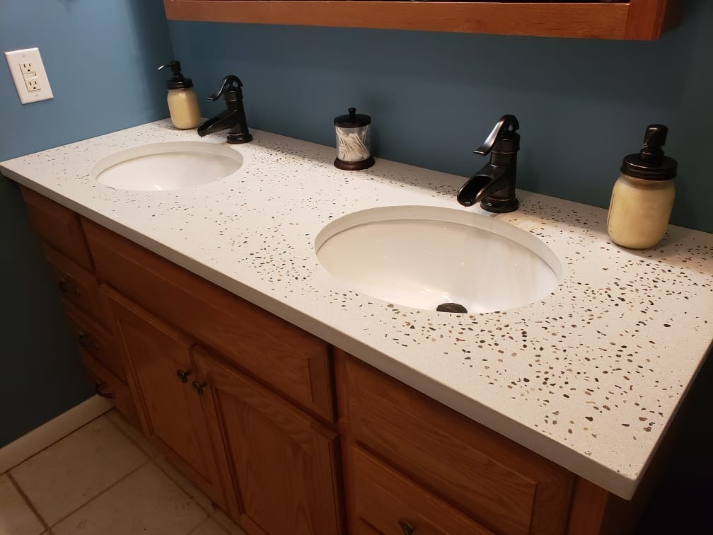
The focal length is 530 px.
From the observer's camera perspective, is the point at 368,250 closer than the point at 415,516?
No

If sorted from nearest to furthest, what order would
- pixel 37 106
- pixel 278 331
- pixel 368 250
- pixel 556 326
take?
1. pixel 556 326
2. pixel 278 331
3. pixel 368 250
4. pixel 37 106

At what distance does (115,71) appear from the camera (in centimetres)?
150

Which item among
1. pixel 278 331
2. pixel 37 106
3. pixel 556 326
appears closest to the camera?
pixel 556 326

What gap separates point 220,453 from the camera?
1137mm

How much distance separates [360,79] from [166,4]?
22.8 inches

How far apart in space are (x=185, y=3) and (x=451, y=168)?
0.78m

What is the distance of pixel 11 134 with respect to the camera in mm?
1353

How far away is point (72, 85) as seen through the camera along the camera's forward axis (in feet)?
4.68

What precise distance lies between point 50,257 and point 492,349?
1326 mm

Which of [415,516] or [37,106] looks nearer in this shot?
[415,516]

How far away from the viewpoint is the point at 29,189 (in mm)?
1340

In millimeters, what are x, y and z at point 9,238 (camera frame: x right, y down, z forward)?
(-929, -77, 1423)

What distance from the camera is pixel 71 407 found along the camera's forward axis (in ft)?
5.55

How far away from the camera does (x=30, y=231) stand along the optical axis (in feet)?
4.76

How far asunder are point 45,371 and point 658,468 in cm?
160

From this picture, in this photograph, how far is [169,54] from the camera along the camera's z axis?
1.61 m

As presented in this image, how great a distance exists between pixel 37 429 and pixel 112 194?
0.95 meters

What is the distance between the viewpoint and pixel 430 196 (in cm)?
102

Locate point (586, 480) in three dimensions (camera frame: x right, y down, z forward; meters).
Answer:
(0.23, 0.21, 0.53)

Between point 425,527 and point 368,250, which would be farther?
point 368,250

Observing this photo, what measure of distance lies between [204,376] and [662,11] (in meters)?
0.93

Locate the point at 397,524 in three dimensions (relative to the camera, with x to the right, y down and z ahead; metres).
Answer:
(0.06, 0.37, 0.77)
